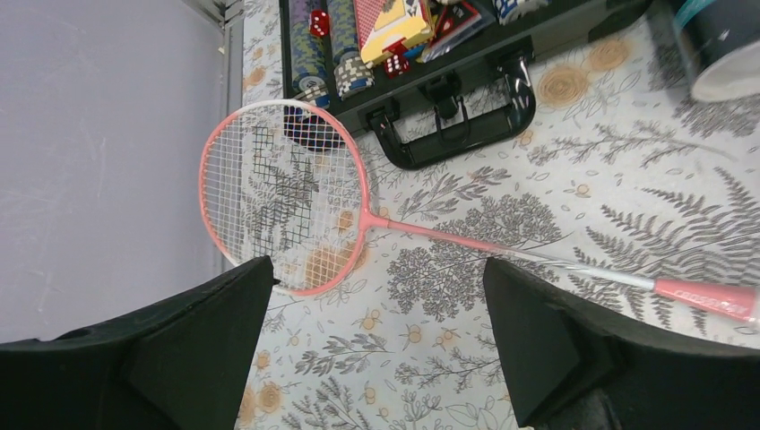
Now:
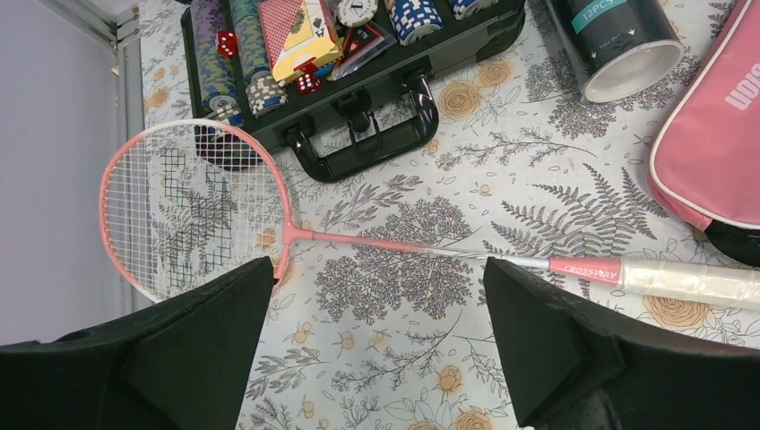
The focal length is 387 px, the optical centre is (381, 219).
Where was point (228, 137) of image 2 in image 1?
[314, 118]
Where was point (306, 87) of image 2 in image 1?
[393, 69]
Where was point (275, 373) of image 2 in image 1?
[341, 354]
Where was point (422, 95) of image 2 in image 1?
[519, 80]
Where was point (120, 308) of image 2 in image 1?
[212, 271]
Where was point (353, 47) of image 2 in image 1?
[447, 26]
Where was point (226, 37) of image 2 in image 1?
[319, 16]
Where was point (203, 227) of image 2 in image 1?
[286, 205]
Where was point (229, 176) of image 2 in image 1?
[313, 158]
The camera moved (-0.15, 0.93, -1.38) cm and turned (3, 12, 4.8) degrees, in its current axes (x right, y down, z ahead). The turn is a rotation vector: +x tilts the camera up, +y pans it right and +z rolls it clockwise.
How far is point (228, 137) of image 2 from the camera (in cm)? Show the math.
Match in image 1: (314, 118)
Lens distortion: small
With the camera's turn undone = (314, 118) rotated by (-3, -12, -4.8) degrees = (219, 144)
Parallax in x = 219 − 228 = -9 px, too small to triangulate
Depth by eye ≈ 36.8 cm
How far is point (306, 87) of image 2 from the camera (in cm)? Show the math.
Match in image 1: (393, 69)
Lens distortion: small
With the camera's turn undone = (393, 69) rotated by (-3, -12, -4.8) degrees = (300, 92)
Parallax in x = 300 − 306 = -6 px, too small to triangulate
Depth by eye ≈ 35.2 cm
